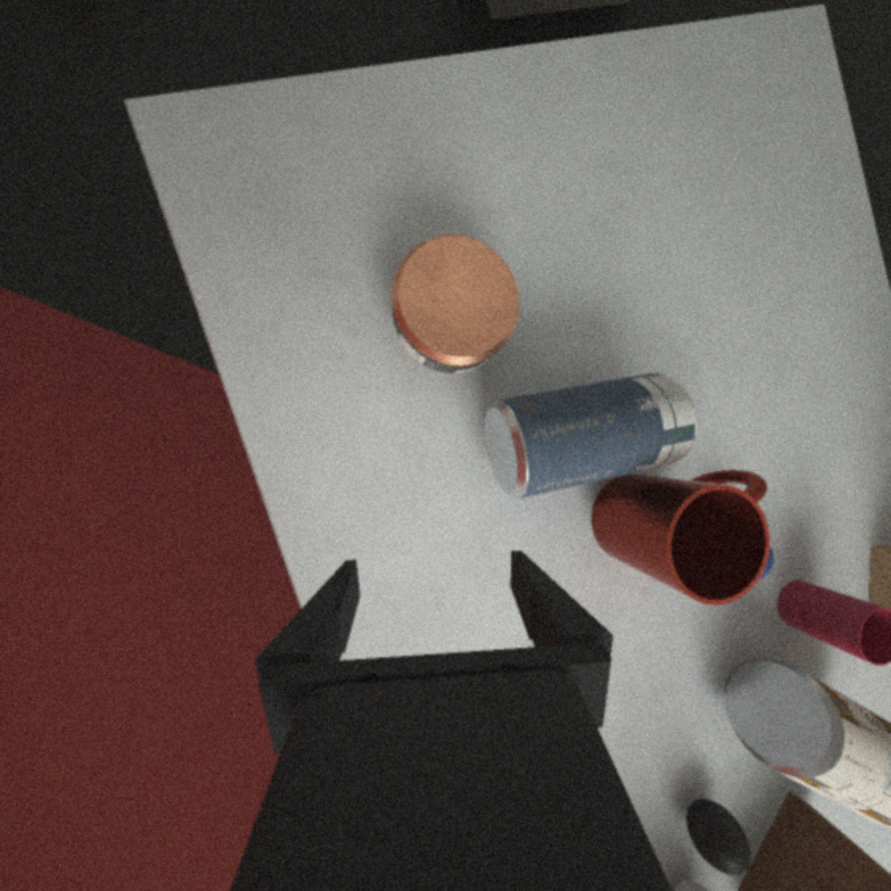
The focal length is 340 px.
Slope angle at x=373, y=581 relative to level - 0°
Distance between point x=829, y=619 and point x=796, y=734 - 8.9 cm
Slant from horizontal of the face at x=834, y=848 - 90°
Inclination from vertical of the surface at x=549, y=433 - 78°
